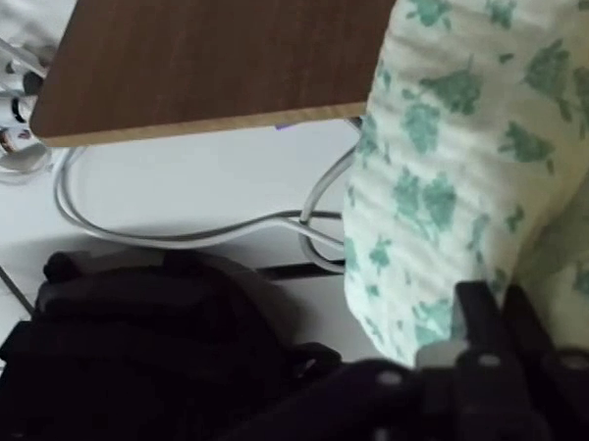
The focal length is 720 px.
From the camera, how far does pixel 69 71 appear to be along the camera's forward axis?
42.8cm

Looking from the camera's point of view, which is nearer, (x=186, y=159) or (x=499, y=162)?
(x=499, y=162)

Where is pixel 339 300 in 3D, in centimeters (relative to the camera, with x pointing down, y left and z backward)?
(8.8, -5.0, -78.6)

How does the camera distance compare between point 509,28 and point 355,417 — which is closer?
point 355,417

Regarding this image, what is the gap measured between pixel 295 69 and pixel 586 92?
0.697 feet

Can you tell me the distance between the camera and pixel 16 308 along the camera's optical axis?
37.68 inches

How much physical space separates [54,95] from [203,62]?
3.63 inches

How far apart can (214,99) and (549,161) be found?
0.776 ft

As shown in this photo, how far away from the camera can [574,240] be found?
0.169 metres

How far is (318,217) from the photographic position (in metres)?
0.716

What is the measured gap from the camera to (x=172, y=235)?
2.595 ft

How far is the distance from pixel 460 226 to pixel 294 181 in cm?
53.3

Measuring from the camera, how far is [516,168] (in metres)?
0.161

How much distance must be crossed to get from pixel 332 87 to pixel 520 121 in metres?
0.188

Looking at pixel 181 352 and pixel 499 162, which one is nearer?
pixel 499 162

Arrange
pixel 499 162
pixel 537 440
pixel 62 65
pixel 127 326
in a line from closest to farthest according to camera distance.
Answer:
pixel 537 440 → pixel 499 162 → pixel 62 65 → pixel 127 326

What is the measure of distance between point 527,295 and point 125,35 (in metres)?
0.325

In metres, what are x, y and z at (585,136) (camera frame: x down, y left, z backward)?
(-0.020, -0.068, -0.164)

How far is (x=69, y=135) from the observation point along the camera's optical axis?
0.399 metres

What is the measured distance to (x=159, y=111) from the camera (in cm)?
38.2

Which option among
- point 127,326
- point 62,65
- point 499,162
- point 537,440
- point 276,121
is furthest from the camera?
point 127,326

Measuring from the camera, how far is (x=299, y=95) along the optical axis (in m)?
0.350

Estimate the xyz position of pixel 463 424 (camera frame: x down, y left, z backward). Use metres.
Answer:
(0.029, -0.024, -0.098)
